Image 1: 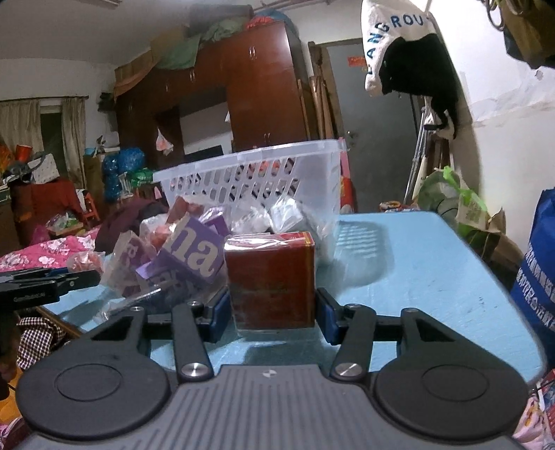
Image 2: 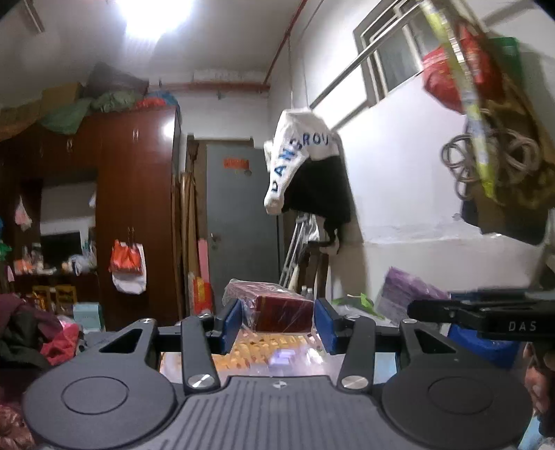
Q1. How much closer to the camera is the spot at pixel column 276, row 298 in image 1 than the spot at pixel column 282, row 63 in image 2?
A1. 7.5 feet

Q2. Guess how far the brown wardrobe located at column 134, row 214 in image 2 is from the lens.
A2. Approx. 6.9 feet

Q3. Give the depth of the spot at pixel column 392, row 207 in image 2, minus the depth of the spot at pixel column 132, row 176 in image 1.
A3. -5.9 feet

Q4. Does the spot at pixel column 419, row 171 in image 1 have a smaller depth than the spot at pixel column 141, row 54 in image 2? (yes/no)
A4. Yes

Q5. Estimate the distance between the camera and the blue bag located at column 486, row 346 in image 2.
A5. Approx. 1.5 feet

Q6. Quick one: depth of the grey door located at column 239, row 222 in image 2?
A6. Approx. 8.9 feet

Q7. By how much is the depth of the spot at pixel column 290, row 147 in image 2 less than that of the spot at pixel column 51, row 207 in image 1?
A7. 2.9 feet

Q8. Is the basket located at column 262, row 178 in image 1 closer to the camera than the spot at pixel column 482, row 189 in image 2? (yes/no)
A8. Yes

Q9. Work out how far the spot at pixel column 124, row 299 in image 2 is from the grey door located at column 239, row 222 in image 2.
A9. Approx. 4.6 feet

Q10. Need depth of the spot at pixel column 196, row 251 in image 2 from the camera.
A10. Approx. 8.5 feet

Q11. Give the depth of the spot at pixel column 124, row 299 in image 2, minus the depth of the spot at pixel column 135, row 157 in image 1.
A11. -2.8 feet

